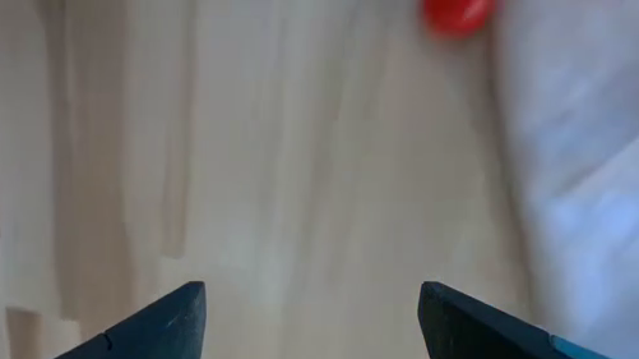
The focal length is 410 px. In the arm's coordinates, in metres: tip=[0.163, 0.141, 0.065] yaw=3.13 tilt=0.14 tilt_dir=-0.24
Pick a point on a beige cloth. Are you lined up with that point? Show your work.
Beige cloth: pixel (593, 50)
Spot straight below the gripper: (331, 217)
Offset right in the picture ≈ 0.092 m
Offset up in the picture ≈ 0.068 m
Picture right, in the arm's axes = (cos(yaw), sin(yaw)) = (cos(3.13), sin(3.13)) = (-1.000, 0.012)
Picture up, in the arm's axes = (-sin(yaw), cos(yaw)) = (-0.012, -1.000)
Move = offset right · picture right + offset up · picture up = 0.092 · (-1.000, 0.012) + 0.068 · (-0.012, -1.000) = (-0.093, -0.067) m
Goal = tip + move = (0.163, 0.141) + (-0.093, -0.067) = (0.070, 0.074) m
Distance to move = √((-0.093)² + (-0.067)²) = 0.115 m
Lined up (within 0.02 m)? 0.115 ≥ 0.02, so no
